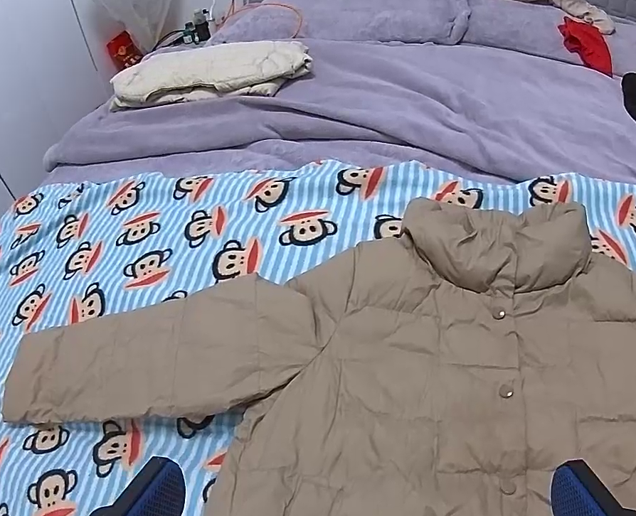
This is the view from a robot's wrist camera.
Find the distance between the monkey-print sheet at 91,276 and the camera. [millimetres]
622mm.
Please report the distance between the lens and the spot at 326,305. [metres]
0.496m.
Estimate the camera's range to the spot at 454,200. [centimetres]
60.9cm.
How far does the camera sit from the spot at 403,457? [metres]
0.359m.
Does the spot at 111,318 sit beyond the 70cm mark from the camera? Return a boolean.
False
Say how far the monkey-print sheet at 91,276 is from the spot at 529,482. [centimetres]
64.6cm.
